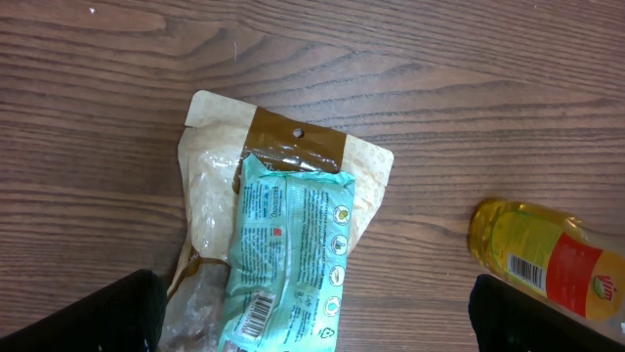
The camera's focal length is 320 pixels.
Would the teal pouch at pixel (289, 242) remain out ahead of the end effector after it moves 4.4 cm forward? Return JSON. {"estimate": true}
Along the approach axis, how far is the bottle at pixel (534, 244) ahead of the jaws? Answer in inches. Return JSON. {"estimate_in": 4.0}
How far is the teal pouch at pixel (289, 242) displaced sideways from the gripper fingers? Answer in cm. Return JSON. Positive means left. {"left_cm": 1.4}
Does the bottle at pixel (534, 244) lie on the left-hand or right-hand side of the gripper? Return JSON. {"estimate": "right"}
